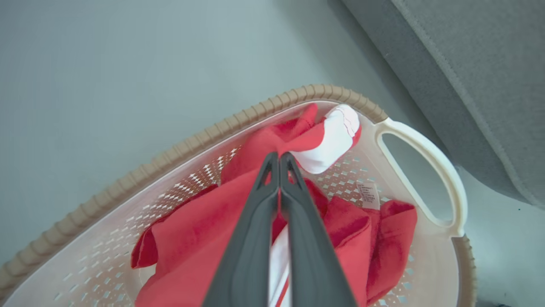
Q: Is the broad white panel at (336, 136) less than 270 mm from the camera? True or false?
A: true
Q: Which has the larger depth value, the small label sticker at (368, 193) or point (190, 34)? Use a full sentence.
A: Between the small label sticker at (368, 193) and point (190, 34), the greater distance from the camera belongs to point (190, 34).
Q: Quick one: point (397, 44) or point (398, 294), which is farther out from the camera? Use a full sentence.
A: Of point (398, 294) and point (397, 44), the one sitting further away is point (397, 44).
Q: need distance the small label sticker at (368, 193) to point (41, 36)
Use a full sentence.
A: Taking depth into account, the small label sticker at (368, 193) and point (41, 36) are 309 mm apart.
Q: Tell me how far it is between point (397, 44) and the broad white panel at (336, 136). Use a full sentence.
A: Going straight from point (397, 44) to the broad white panel at (336, 136) covers 193 mm.
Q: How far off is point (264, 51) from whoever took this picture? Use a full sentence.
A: The distance between the lens and point (264, 51) is 257 mm.
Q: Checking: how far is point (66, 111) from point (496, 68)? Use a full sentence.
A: Measured point to point, point (66, 111) and point (496, 68) are 379 mm apart.
